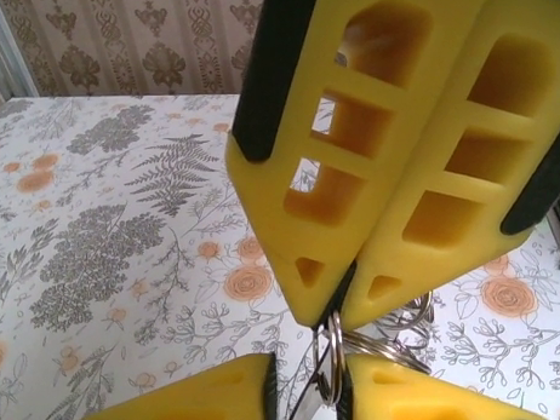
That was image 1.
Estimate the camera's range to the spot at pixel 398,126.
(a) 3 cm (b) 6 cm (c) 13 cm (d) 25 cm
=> (b)
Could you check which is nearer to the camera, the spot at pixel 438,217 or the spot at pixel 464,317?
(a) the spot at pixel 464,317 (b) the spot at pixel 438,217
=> (b)
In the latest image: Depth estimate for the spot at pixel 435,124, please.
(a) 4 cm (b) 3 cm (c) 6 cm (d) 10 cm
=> (c)
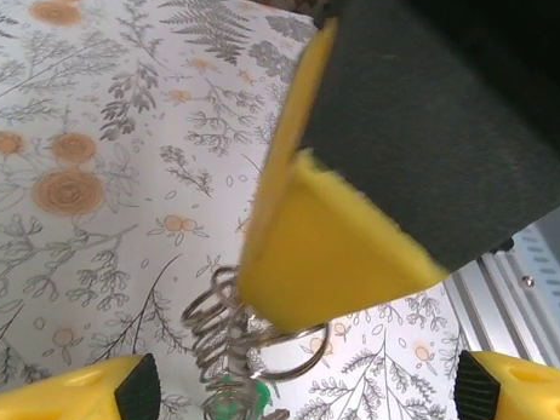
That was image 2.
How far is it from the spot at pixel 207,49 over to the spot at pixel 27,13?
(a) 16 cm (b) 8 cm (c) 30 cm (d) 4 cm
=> (a)
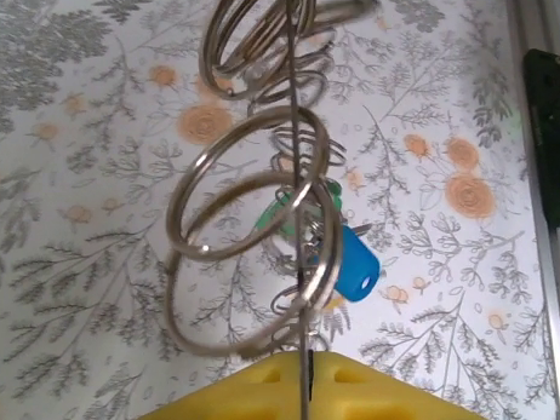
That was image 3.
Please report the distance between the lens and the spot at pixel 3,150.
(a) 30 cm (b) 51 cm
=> (a)
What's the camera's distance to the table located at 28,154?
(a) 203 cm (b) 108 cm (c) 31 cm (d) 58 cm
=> (c)
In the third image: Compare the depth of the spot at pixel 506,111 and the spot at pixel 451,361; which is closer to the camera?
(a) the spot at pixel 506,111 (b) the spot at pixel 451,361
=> (b)
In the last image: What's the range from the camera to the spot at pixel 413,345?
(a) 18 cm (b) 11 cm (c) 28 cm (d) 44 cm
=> (c)
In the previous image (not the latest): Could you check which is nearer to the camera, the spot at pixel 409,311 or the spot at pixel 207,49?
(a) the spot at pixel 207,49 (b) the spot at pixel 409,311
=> (b)
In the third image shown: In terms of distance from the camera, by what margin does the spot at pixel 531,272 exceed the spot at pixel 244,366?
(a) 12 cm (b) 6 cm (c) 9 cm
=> (b)
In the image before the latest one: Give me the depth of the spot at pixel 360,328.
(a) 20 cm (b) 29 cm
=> (b)
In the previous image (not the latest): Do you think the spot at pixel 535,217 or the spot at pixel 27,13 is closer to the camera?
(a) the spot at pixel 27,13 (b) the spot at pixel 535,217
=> (b)
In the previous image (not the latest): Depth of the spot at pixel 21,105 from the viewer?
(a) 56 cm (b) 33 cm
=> (b)
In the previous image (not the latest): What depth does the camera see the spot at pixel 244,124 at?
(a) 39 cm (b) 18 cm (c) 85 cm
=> (a)
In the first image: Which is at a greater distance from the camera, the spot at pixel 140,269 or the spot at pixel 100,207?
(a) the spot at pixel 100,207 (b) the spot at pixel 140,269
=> (a)
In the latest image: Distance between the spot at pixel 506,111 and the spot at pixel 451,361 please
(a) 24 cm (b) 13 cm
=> (a)
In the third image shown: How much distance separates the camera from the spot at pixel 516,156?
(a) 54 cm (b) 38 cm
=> (b)
